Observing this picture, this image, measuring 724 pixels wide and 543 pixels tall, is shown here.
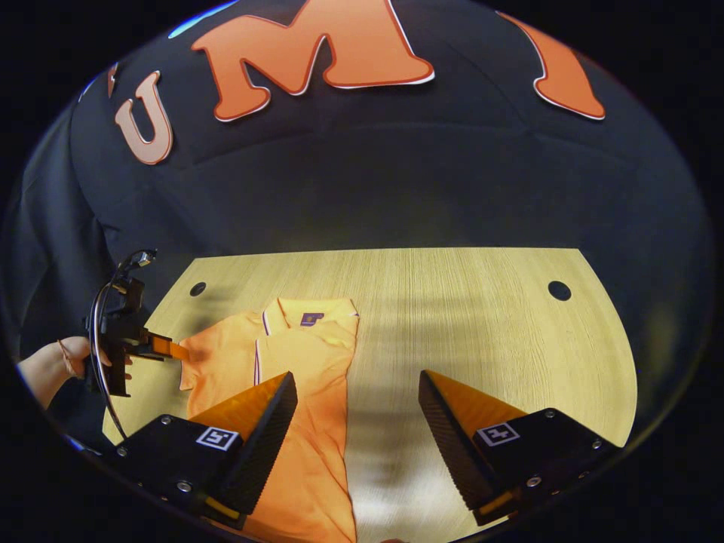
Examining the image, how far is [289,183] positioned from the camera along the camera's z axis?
432 mm

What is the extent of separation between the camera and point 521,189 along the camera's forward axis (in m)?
0.36

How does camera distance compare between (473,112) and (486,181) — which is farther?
(486,181)

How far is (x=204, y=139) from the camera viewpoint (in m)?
0.34

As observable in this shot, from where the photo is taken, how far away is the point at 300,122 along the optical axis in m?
0.32

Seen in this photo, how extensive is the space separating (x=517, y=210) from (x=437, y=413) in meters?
0.46

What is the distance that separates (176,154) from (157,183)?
16.5 cm

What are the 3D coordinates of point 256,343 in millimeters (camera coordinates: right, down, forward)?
(-191, 147, 389)

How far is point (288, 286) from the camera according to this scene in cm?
51.6

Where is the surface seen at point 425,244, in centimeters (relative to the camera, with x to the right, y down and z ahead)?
(14.4, -6.9, 52.9)

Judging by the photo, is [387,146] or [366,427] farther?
[387,146]

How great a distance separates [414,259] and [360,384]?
318mm

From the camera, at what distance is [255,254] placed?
650 mm

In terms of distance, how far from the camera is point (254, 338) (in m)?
0.40

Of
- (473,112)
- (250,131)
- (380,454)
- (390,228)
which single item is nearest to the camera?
(380,454)

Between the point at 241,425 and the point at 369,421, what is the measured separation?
25.4 cm

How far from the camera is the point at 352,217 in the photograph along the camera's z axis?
19.37 inches

